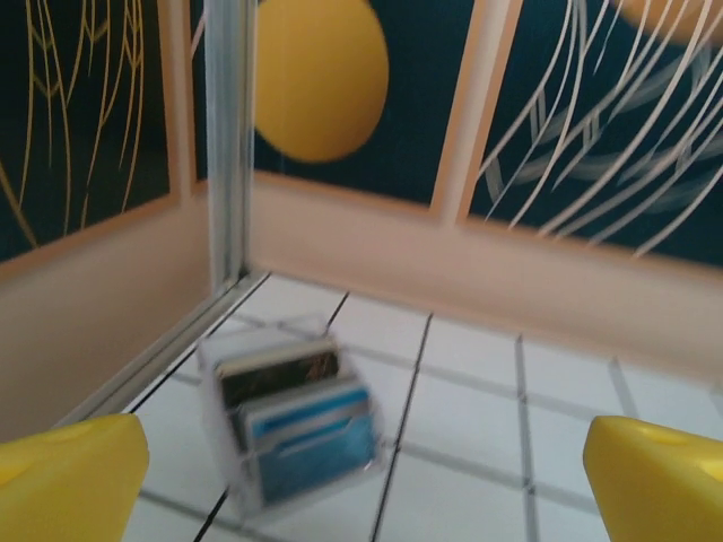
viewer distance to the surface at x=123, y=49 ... 35.7cm
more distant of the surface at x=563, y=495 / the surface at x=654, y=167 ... the surface at x=654, y=167
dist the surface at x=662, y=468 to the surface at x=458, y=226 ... 43.9cm
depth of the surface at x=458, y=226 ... 49.7cm
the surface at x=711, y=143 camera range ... 40.3cm
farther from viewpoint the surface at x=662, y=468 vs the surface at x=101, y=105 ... the surface at x=101, y=105
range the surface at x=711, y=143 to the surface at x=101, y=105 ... 52.8cm
